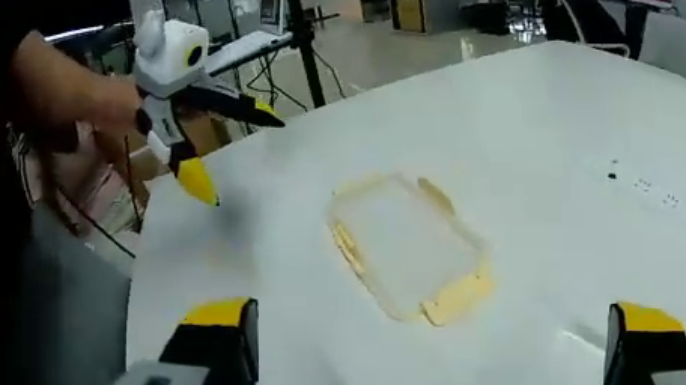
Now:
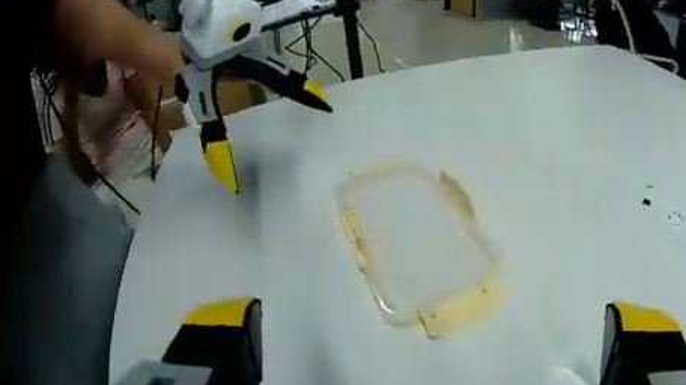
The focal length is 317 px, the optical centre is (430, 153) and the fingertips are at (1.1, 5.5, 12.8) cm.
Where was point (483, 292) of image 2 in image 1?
[477, 278]
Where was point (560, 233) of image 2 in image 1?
[537, 217]
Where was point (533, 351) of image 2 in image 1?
[532, 322]
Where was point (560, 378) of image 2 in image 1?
[561, 343]
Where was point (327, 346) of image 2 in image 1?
[335, 353]
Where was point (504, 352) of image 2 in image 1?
[505, 327]
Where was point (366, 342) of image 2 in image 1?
[374, 340]
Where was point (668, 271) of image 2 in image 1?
[644, 234]
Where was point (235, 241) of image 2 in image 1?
[231, 271]
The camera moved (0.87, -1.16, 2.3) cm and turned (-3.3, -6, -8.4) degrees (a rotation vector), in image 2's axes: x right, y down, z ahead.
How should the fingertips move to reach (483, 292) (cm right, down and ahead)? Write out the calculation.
Match in image 1: (477, 278)
Lens distortion: too large to triangulate
Depth by eye ≈ 22.8 cm
Right of the camera ≈ 4.1 cm
Down from the camera ≈ 10.9 cm
From the fingertips = (right, down, depth) - fingertips = (4.1, 10.9, 22.8) - (1.1, 5.5, 12.8) = (3.0, 5.4, 10.0) cm
Between the fingers? no
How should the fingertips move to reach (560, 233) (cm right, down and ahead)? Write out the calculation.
Match in image 1: (537, 217)
Lens distortion: too large to triangulate
Depth by eye ≈ 27.3 cm
Right of the camera ≈ 12.2 cm
Down from the camera ≈ 7.5 cm
From the fingertips = (right, down, depth) - fingertips = (12.2, 7.5, 27.3) - (1.1, 5.5, 12.8) = (11.1, 2.0, 14.5) cm
Between the fingers? no
